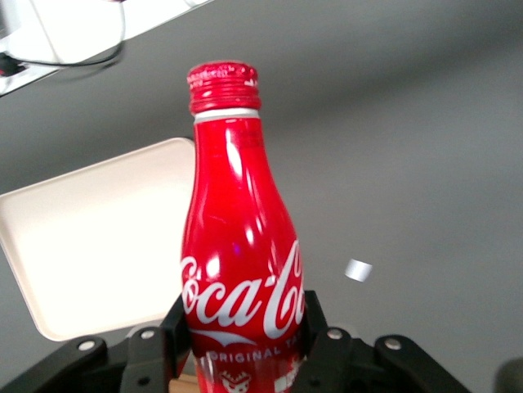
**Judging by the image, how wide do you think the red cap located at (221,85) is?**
1.7 centimetres, roughly.

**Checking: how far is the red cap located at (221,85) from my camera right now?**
Its depth is about 11.2 centimetres.

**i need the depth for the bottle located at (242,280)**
10.8 centimetres from the camera.

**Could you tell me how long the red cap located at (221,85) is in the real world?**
It measures roughly 2.5 centimetres.

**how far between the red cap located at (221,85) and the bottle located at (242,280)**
6.9 centimetres

